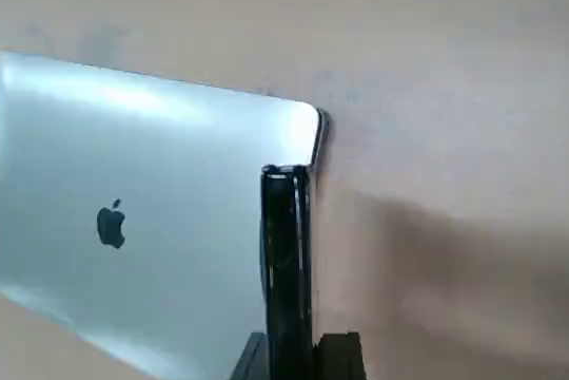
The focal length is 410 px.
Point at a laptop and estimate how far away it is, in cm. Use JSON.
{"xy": [125, 186], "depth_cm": 29.1}
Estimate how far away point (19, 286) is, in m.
0.353
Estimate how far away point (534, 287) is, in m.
0.200
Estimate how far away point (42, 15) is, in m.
0.319
